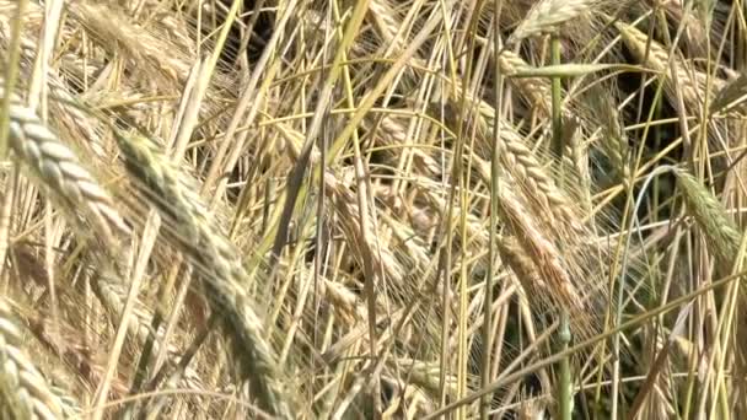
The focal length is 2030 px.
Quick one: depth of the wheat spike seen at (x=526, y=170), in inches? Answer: 35 in
